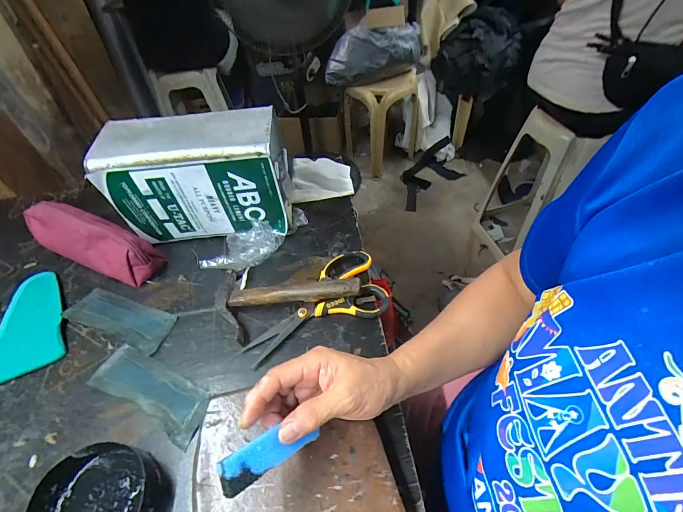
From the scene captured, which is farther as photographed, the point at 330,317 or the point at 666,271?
the point at 330,317

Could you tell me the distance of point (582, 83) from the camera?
85.2 centimetres

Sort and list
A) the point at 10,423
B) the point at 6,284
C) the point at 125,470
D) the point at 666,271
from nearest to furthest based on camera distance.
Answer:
the point at 666,271 < the point at 125,470 < the point at 10,423 < the point at 6,284

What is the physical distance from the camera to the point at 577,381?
0.202m

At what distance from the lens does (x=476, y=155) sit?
169.5 centimetres

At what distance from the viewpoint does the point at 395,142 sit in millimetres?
1774

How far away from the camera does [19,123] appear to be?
5.329 feet

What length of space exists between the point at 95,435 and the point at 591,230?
0.484m

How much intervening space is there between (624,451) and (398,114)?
1595mm

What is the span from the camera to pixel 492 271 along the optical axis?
0.392 meters

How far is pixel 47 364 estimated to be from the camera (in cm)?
40.7

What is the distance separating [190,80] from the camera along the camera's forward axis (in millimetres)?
1563

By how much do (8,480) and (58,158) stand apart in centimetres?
201.2

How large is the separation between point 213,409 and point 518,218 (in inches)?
55.42

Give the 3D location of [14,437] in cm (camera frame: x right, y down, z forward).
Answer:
(-34.6, 19.2, 35.8)

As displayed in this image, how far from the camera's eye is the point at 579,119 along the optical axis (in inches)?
35.23

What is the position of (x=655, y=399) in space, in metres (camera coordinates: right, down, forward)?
(0.155, 0.071, 0.167)

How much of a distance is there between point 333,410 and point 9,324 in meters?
0.456

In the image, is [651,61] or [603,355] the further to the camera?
[651,61]

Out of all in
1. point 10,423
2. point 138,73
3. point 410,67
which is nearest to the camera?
point 10,423

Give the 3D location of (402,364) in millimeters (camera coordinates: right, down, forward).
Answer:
(58, 103, 319)

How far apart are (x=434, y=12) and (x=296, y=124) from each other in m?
0.792
